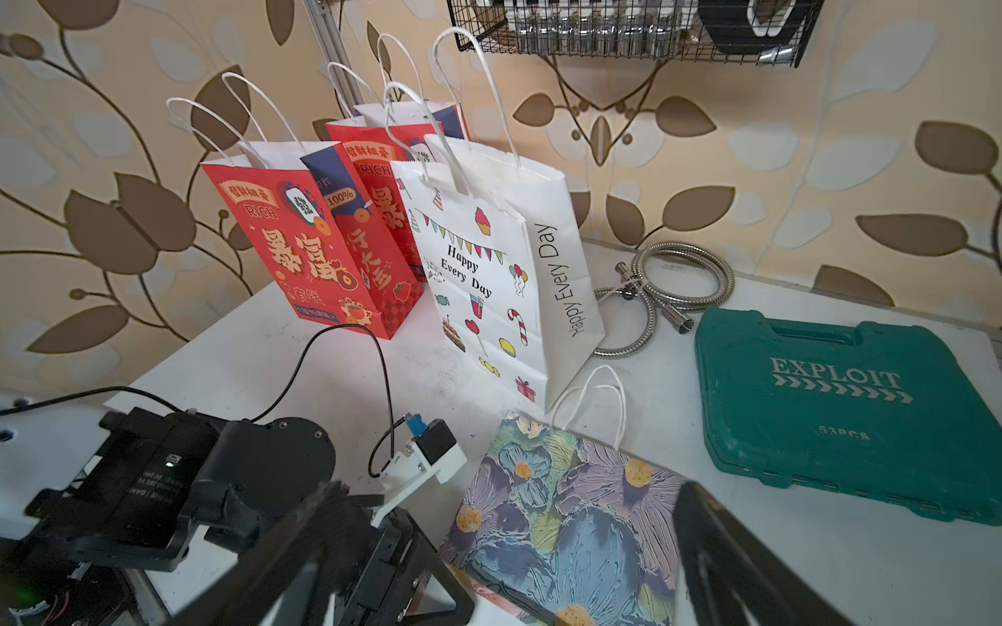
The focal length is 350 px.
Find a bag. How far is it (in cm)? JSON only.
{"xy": [488, 207], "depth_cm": 27.3}
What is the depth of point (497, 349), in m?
0.417
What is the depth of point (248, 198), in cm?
48.3
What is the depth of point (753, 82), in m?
0.454
